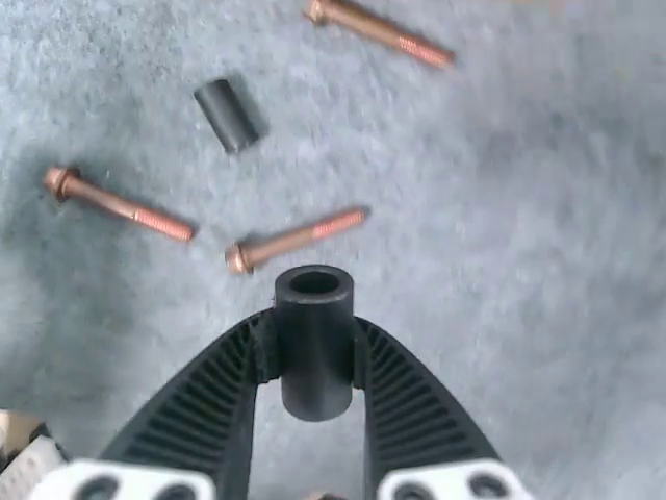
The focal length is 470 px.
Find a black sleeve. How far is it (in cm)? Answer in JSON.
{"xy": [314, 297], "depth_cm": 11.5}
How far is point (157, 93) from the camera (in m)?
0.24
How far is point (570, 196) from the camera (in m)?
0.24
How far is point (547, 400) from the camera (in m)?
0.27
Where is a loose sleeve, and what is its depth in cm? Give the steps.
Pixel: (227, 116)
Edges: (208, 83), (245, 147)
Apparent size = sqrt((245 - 208)**2 + (147 - 83)**2) = 74 px
Physical size ~ 3.3 cm
Depth = focal length * physical size / apparent size = 470 * 3.3 / 74 = 21.0 cm
